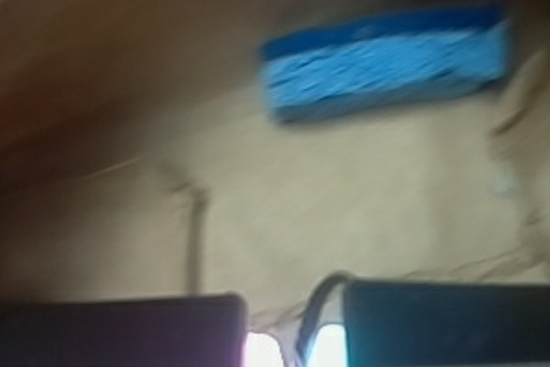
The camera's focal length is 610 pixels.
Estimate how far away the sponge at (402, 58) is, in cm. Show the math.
Actual span: about 6.8 cm
Edge pixels: (263, 82), (506, 41)
Apparent span = sqrt((506 - 263)^2 + (82 - 41)^2) = 246 px
Distance from the camera = focal length * actual span / apparent span = 610 * 6.8 / 246 = 16.9 cm
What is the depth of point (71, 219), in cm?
20.5
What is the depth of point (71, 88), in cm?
19.8
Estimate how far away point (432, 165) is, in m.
0.183
